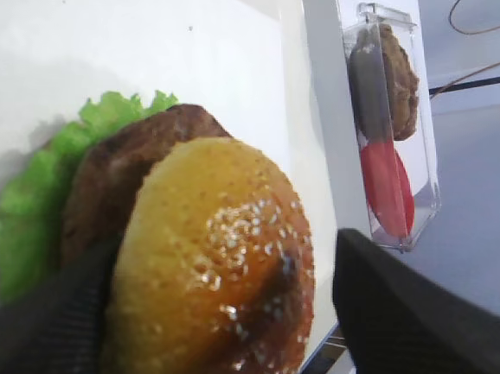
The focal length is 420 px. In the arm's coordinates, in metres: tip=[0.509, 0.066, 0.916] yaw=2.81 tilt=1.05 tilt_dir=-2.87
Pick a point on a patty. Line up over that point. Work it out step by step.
Patty: pixel (116, 176)
Going straight down, the gripper lands at: (232, 276)
Error right in the image ~ -0.019 m
Error up in the image ~ 0.030 m
Image right, in the arm's axes = (cos(yaw), sin(yaw)) = (cos(2.81), sin(2.81)) = (-0.946, 0.326)
Image up, in the arm's axes = (-sin(yaw), cos(yaw)) = (-0.326, -0.946)
Move = error right * image right + error up * image up = -0.019 * (-0.946, 0.326) + 0.030 * (-0.326, -0.946) = (0.008, -0.035) m
New position = tip + move = (0.509, 0.066) + (0.008, -0.035) = (0.517, 0.031) m
Distance to move = sqrt(0.008**2 + (-0.035)**2) = 0.036 m
Lined up before moving (within 0.02 m)? 0.036 >= 0.02, so no
